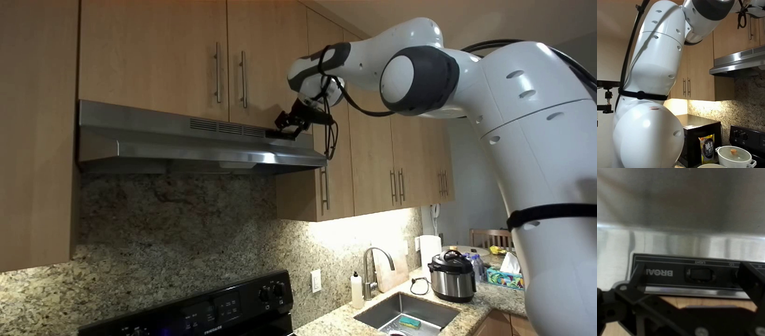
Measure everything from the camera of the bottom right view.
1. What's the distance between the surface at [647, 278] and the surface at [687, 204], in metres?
0.075 m
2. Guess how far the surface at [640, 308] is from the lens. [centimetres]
9.2 cm
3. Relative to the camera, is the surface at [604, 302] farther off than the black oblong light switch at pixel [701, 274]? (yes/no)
No
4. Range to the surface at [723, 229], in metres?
0.178 m
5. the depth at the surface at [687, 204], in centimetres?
15.1 cm
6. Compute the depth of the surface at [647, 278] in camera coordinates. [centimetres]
15.6 cm
